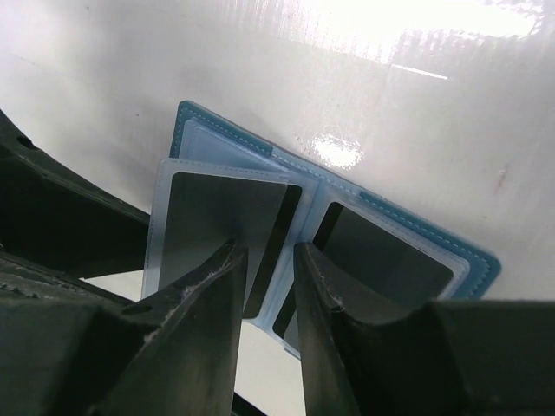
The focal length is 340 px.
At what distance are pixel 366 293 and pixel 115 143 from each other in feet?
0.596

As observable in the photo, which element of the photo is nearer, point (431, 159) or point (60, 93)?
point (431, 159)

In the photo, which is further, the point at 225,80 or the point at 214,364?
the point at 225,80

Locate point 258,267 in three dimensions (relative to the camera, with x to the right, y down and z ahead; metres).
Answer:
(-0.008, 0.029, 0.162)

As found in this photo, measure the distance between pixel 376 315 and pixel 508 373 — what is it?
40 millimetres

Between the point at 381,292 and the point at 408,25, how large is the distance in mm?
101

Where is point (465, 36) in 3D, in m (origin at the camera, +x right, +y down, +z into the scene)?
(0.061, -0.054, 0.107)

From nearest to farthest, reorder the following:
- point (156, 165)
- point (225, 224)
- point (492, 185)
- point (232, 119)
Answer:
point (492, 185) < point (225, 224) < point (232, 119) < point (156, 165)

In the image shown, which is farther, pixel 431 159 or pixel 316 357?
pixel 431 159

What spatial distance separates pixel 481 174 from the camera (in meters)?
0.117

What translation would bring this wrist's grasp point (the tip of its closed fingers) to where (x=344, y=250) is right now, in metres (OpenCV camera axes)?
(0.032, 0.001, -0.005)

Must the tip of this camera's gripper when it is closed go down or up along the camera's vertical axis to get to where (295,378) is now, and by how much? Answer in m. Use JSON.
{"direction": "down", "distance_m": 0.080}

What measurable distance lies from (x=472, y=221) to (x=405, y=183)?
2.7 cm

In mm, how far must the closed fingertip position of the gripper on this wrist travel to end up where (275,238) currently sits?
7

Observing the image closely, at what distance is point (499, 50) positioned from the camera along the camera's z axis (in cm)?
10.4

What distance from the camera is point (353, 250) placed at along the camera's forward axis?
14.2cm

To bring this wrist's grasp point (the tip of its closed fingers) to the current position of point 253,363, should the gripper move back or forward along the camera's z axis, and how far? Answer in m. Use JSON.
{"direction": "forward", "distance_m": 0.058}

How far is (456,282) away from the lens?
126mm

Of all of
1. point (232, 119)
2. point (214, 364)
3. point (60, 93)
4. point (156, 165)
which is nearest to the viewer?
point (214, 364)

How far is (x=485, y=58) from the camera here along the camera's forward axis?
0.350 ft

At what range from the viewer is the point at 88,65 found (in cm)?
19.8

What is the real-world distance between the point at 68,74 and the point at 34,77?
39mm

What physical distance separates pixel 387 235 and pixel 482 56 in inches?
2.69

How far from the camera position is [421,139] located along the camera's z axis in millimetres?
123

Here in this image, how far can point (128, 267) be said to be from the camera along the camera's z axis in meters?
0.154

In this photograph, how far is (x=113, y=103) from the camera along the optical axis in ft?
0.649

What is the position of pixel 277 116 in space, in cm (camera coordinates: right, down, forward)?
(0.1, -3.9, 14.9)
